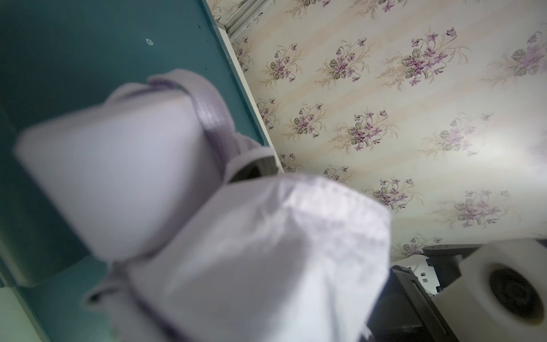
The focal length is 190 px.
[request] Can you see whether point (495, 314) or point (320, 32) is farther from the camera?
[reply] point (320, 32)
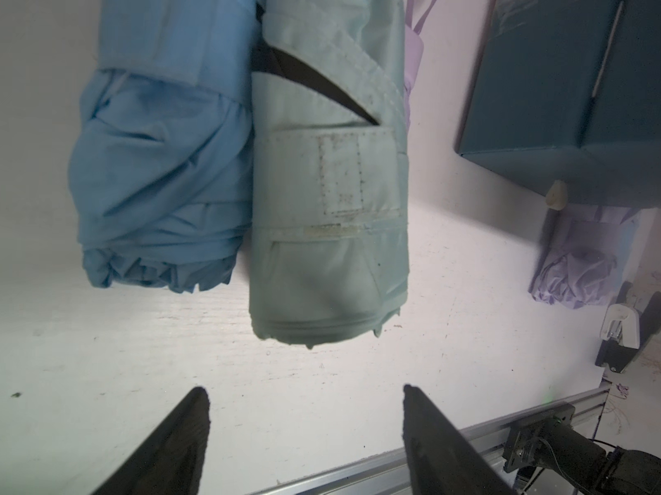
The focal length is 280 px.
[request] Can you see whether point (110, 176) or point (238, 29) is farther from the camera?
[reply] point (238, 29)
